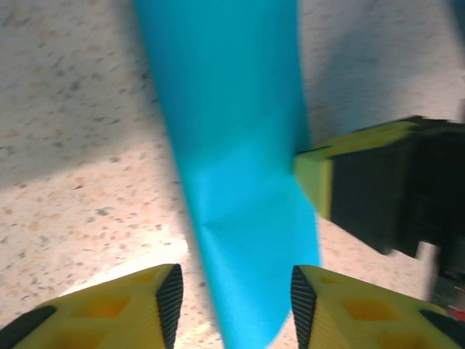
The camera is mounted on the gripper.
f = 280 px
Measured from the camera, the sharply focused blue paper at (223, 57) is 5.5 in away.
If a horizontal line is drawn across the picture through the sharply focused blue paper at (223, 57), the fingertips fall below it.
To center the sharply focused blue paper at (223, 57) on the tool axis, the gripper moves 0.3 in to the left and 2.4 in up.
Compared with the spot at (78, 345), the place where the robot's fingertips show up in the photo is higher.
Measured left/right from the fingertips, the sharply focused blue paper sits 0.3 in to the left.
